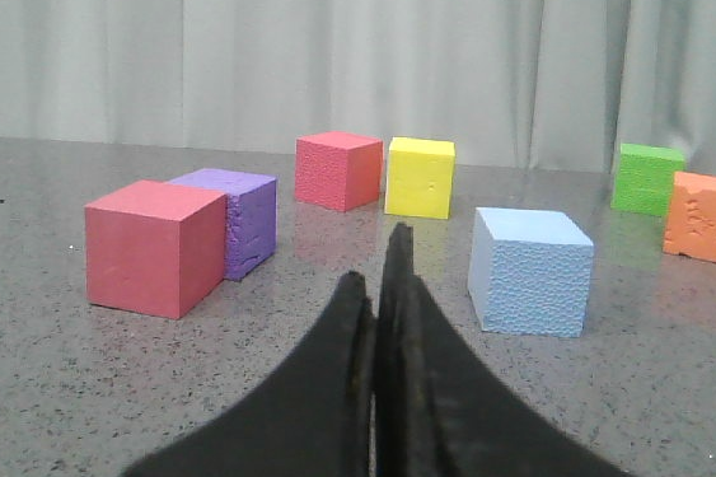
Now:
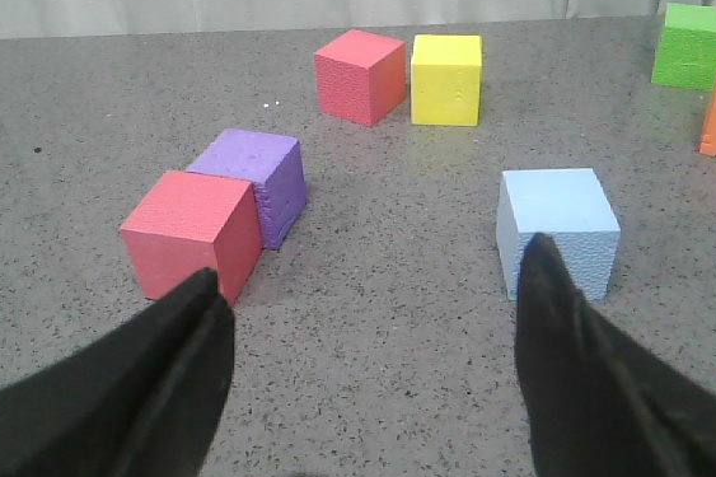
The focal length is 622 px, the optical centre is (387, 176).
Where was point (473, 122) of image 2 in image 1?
[444, 216]
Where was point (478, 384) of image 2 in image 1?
hidden
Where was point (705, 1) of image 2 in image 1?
hidden
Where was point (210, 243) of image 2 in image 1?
[177, 223]
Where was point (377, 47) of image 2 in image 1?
[356, 140]
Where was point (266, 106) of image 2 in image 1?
hidden
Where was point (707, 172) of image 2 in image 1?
[672, 264]
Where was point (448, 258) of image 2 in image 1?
hidden
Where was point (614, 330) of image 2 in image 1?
on the gripper
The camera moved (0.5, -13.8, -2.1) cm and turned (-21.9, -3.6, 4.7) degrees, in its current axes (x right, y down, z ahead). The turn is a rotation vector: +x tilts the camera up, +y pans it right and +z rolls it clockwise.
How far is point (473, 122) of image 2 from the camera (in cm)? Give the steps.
In image 1: (444, 216)
Lens distortion: small
Without the rotation = (444, 216) rotated by (21.9, 3.6, -4.7) degrees = (481, -36)
Shift in y = -36 - 122 = -158 px
Pixels from centre = -36 - 176 = -212 px
Depth = (focal length * move down - pixels from centre * move ahead) / shift = (622 * (-13.8) - (-212) * (-2.1)) / (-158) = (-8583.6 - 445.2) / (-158) = -9028.8 / (-158) = 57.1 cm
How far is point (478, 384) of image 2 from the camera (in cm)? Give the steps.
In image 1: hidden, so can't triangulate
Estimated depth ~ 35.0 cm
